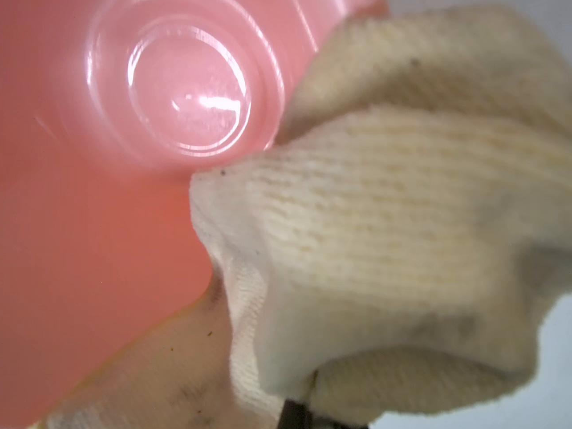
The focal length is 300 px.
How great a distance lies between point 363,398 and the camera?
0.072m

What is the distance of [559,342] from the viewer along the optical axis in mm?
234

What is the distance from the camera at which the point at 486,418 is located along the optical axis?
249 millimetres

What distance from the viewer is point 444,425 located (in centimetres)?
25.6

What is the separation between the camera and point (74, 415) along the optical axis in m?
0.113

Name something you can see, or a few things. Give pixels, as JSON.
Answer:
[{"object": "stained beige knitted cloth", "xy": [397, 208]}]

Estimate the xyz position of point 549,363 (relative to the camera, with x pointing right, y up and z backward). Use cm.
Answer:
(23.1, -12.2, -23.7)

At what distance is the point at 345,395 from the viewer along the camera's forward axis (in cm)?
7.2

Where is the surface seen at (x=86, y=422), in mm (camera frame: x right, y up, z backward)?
(-68, -67, -112)

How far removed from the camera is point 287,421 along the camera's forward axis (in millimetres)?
77

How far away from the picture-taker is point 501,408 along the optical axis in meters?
0.247
